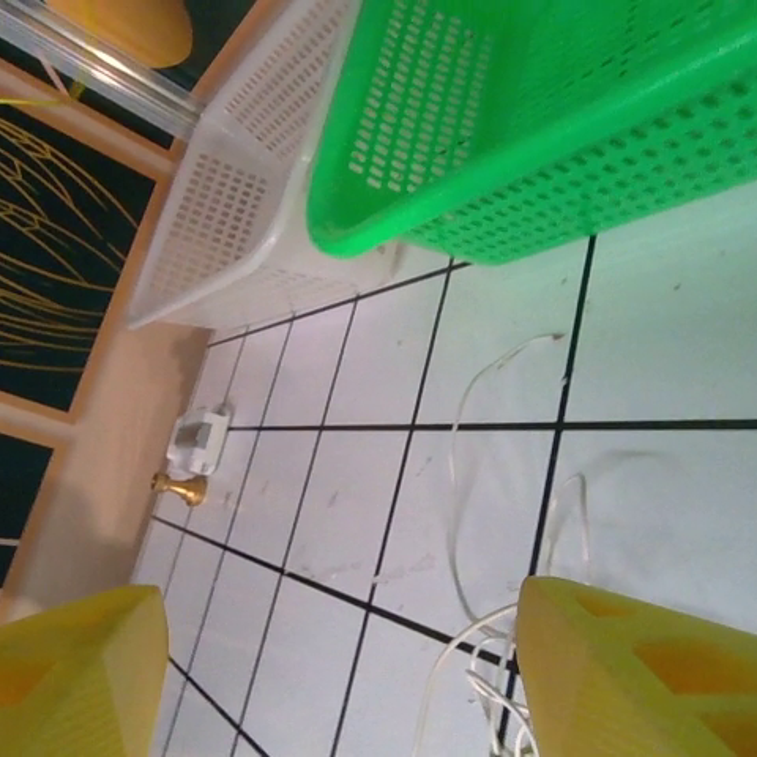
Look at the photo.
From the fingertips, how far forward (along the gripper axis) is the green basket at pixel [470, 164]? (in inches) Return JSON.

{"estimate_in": 6.2}

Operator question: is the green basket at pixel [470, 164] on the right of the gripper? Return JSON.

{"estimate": true}

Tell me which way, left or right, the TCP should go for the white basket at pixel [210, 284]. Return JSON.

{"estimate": "left"}

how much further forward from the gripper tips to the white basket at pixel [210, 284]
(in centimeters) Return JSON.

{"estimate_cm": 32.5}

